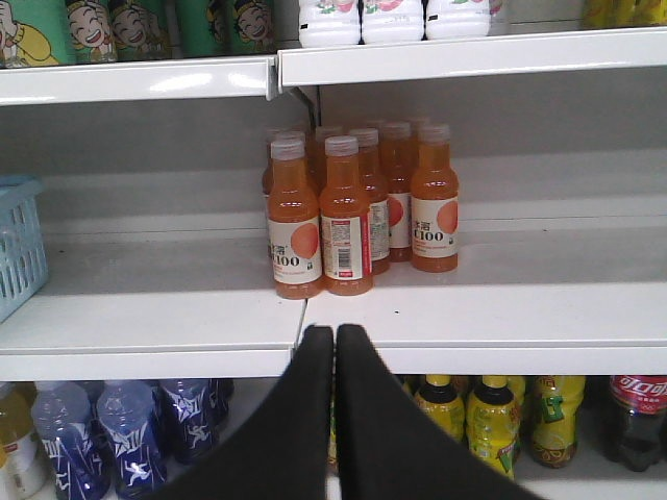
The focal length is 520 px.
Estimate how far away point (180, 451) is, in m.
0.778
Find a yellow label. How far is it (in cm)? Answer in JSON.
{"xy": [492, 426], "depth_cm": 64.0}
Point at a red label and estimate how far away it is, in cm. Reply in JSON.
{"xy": [642, 393], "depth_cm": 68.9}
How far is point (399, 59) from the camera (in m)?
0.435
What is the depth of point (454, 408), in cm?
65.0
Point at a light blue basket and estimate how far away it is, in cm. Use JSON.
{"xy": [24, 271], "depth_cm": 67.7}
